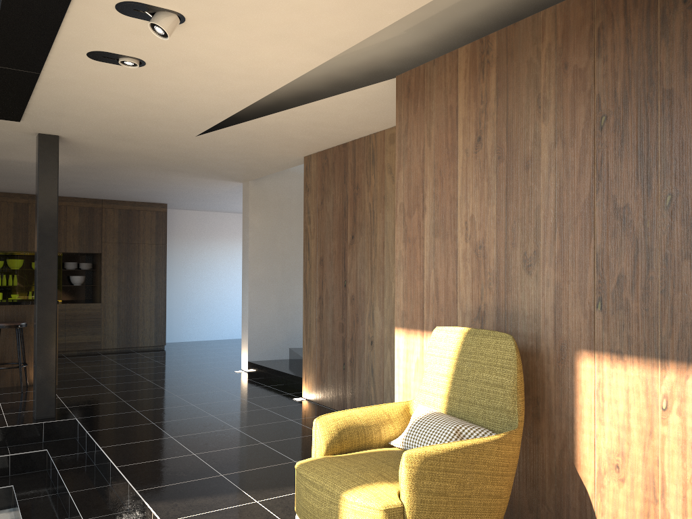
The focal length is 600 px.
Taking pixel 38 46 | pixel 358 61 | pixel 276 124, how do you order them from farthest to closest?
1. pixel 276 124
2. pixel 358 61
3. pixel 38 46

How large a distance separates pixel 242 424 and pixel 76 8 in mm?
3704

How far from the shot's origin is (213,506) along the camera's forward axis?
3.53 m

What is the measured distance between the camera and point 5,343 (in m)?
7.23

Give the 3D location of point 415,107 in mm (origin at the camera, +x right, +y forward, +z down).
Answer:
(444, 3806, -1020)

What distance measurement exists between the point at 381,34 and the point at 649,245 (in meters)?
2.40

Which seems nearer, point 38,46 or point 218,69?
point 38,46

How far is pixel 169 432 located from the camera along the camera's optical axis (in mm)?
5198

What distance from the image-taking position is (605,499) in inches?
105

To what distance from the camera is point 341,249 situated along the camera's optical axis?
19.8 ft

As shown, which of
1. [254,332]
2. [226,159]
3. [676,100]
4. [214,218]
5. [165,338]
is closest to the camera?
[676,100]

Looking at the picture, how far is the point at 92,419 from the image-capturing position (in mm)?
5618

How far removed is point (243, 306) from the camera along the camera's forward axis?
337 inches

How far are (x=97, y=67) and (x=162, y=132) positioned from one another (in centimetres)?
176

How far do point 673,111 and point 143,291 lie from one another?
9.93 meters

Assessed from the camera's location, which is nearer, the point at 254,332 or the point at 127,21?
the point at 127,21

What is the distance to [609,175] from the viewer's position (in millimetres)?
2669

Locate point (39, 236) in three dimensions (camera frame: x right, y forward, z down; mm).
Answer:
(-2884, 5639, -290)

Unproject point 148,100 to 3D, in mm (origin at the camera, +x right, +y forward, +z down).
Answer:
(-1507, 4569, -1276)

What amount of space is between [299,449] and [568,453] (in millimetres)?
2405

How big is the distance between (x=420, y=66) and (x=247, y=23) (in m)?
1.16

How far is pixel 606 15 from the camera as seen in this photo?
269 centimetres

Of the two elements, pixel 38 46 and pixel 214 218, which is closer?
pixel 38 46
